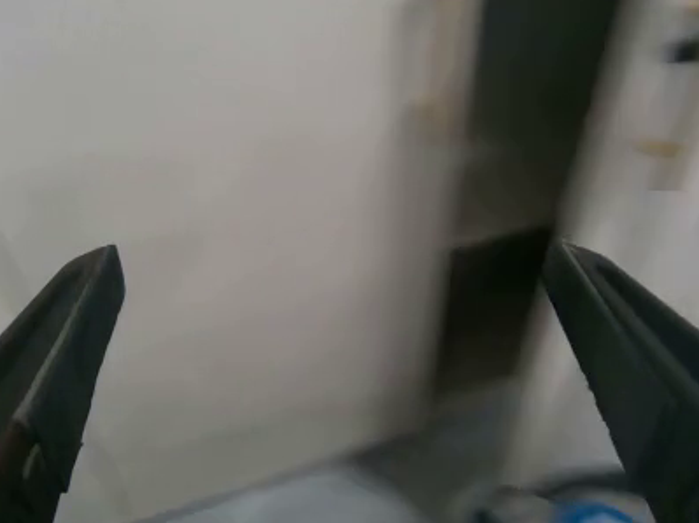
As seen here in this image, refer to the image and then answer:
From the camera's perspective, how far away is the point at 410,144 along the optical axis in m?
0.492

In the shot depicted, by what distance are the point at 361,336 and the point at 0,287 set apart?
35.4 cm

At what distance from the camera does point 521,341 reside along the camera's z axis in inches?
30.25

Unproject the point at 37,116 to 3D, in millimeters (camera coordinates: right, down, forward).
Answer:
(-199, -93, 349)

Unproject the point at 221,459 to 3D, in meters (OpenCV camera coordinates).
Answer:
(-0.152, 0.236, 0.656)

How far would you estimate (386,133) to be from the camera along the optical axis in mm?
473

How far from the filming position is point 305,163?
0.457m

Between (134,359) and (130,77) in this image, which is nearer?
(130,77)

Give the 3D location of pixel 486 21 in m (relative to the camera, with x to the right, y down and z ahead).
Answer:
(0.102, -0.182, 0.452)

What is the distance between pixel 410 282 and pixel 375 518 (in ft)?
1.217

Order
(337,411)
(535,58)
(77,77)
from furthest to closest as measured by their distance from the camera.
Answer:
(337,411) → (535,58) → (77,77)

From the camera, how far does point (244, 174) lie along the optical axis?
1.441ft

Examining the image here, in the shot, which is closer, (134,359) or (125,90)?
(125,90)

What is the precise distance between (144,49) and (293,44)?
101mm

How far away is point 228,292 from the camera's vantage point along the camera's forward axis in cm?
50.3

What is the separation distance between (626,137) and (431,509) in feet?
1.864

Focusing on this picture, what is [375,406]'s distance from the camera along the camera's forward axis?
0.717 metres

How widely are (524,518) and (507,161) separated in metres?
0.330

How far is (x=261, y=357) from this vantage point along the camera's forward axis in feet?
1.888

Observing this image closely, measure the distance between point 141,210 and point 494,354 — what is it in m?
0.506

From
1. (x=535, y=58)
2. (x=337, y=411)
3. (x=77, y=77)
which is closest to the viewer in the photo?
(x=77, y=77)

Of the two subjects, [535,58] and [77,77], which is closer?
[77,77]

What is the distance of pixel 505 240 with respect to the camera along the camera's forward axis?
24.35 inches
